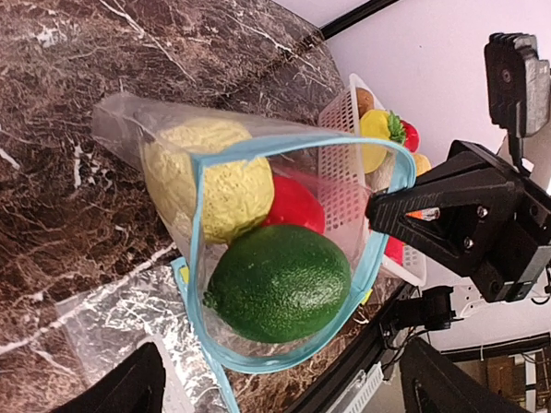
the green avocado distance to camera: 13.8 cm
